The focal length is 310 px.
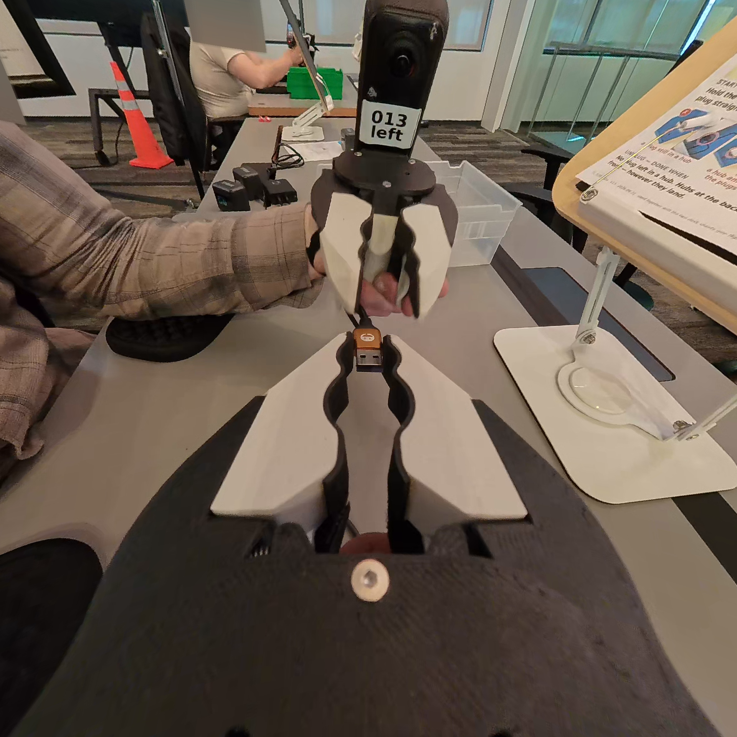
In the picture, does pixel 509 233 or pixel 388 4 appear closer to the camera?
pixel 388 4

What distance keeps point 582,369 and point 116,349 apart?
0.541m

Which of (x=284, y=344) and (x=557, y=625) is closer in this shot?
(x=557, y=625)

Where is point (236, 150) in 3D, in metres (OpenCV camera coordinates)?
(-0.478, -0.790, 1.122)

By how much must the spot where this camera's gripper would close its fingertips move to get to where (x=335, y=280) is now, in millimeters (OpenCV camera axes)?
(-18, -33, 16)

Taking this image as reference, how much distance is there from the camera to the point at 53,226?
28.5cm

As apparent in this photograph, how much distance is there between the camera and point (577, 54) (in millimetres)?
3755

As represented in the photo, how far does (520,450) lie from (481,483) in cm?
1.6

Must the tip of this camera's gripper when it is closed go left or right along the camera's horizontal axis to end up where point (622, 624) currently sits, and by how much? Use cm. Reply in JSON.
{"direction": "right", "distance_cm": 3.9}

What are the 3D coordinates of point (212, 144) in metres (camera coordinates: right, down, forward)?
(-0.967, -1.390, 1.922)

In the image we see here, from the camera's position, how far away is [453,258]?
1.663 ft

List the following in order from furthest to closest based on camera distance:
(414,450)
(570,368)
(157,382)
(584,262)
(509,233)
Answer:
(509,233), (584,262), (570,368), (157,382), (414,450)

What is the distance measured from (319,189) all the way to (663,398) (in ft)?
1.359

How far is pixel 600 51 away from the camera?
145.15 inches

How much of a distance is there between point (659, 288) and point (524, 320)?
2.102 metres

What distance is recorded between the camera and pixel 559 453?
11.61 inches

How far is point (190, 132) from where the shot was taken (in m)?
1.704

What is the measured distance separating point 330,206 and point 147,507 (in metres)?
0.182

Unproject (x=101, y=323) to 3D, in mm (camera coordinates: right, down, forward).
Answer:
(-820, -140, 948)

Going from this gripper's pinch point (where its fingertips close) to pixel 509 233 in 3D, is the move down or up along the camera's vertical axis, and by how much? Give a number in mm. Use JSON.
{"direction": "up", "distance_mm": 254}

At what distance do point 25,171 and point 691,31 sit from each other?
694.6 cm

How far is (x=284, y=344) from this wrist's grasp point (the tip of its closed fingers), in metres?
0.256

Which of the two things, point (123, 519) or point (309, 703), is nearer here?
point (309, 703)

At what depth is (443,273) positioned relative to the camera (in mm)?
176

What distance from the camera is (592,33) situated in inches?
148.94

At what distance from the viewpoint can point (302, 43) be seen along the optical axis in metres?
0.993

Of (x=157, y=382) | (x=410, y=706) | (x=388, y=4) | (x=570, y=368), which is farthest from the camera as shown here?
(x=570, y=368)
